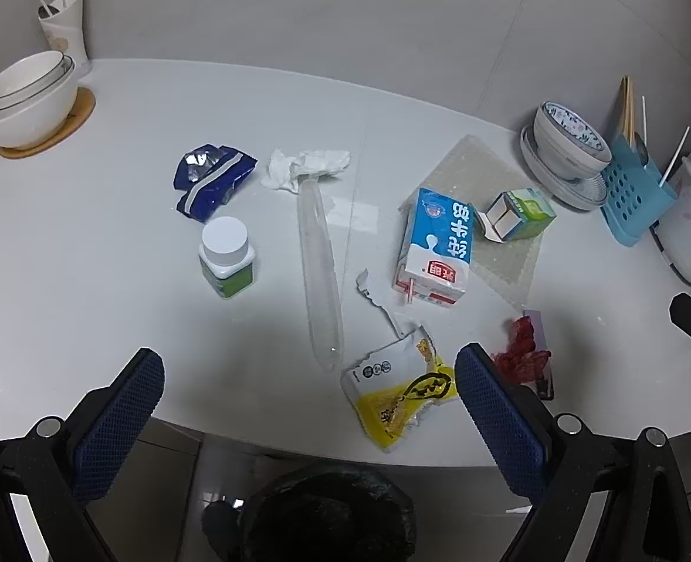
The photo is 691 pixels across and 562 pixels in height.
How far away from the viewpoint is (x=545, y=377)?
0.334 m

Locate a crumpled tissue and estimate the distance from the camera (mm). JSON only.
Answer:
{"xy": [306, 165], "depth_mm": 375}

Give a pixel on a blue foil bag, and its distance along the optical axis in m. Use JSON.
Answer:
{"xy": [209, 183], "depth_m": 0.341}

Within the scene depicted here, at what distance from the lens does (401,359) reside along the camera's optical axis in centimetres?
31.5

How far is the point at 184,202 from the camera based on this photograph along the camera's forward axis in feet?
1.114

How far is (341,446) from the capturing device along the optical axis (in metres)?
0.270

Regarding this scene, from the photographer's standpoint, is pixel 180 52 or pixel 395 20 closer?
pixel 395 20

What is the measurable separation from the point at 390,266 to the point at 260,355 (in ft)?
0.518

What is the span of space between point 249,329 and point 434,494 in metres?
0.984

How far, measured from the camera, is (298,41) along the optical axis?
0.479 metres

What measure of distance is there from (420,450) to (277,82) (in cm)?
53.9

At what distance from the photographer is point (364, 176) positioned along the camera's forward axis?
0.428m

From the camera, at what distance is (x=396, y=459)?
0.272 meters

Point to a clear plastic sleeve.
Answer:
[319,274]

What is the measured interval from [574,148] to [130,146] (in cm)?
62.2

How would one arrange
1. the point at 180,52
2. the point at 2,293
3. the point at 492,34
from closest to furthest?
the point at 2,293 < the point at 492,34 < the point at 180,52

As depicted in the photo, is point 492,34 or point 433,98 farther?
point 433,98

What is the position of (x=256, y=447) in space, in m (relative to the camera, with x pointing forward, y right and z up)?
(0.260, -0.067, -0.133)

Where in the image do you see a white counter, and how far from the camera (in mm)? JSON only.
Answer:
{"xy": [19, 250], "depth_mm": 277}

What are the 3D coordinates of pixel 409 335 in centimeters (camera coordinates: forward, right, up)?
(32.0, 5.7, -4.9)

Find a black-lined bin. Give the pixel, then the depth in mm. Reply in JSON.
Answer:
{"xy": [325, 532], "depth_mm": 656}

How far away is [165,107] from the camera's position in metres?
0.432

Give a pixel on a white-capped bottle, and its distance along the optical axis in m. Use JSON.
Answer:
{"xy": [227, 256], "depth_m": 0.263}
